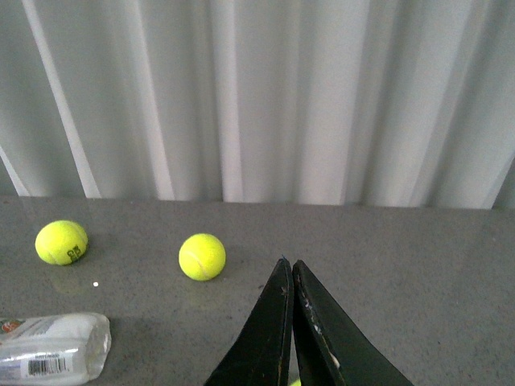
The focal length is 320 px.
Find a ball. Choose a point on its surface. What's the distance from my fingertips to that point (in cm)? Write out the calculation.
Where the fingertips would meet: at (283, 268), depth ≈ 10.0 cm
Ball: at (203, 252), depth ≈ 44.7 cm
Forward = object depth - fingertip depth = 44.7 - 10.0 = 34.7 cm
Right of the fingertips ≈ -8.4 cm
Down from the fingertips ≈ 5.6 cm
Straight-line distance = √(forward² + right² + down²) = √(34.7² + (-8.4)² + 5.6²) = 36.1 cm
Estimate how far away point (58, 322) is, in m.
0.328
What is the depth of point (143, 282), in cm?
46.9
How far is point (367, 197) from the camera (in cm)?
69.3
